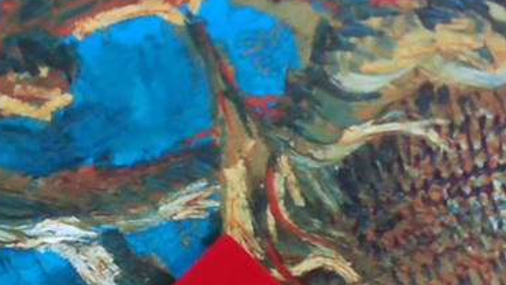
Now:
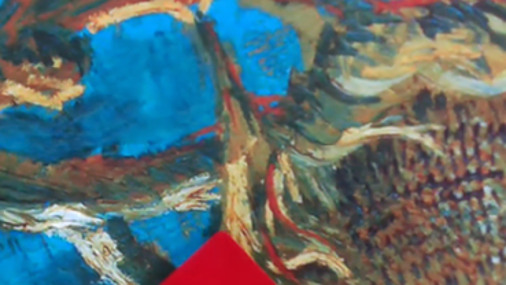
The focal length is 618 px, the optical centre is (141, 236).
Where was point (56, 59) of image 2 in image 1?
[43, 68]
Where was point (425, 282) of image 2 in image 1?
[437, 284]
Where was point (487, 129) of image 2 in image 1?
[493, 121]
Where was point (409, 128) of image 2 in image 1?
[412, 123]
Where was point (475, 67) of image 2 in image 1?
[477, 58]
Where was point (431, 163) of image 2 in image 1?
[437, 159]
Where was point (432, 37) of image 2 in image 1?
[432, 28]
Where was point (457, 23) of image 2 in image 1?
[457, 13]
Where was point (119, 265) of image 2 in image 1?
[117, 279]
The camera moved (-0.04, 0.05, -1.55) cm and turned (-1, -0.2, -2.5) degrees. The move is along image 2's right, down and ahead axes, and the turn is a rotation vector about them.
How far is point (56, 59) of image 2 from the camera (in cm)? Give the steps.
Same point in image 1: (43, 68)
Lens distortion: small
Without the rotation = (43, 68) rotated by (1, 0.2, 2.5) degrees = (52, 52)
Shift in y = 52 - 59 = -7 px, too small to triangulate
Depth ≈ 34.7 cm
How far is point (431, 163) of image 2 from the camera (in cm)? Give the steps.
Same point in image 1: (437, 159)
Lens distortion: small
Without the rotation = (437, 159) rotated by (1, 0.2, 2.5) degrees = (444, 161)
Shift in x = 444 - 431 = 13 px
Pixels from centre = 444 - 141 = 303 px
Depth = (focal length · move right - pixels from centre · move ahead) / shift = (618 · (-0.04) - 303 · (-1.55)) / 13 = (-24.72 - (-469.65)) / 13 = 444.93 / 13 = 34.2 cm
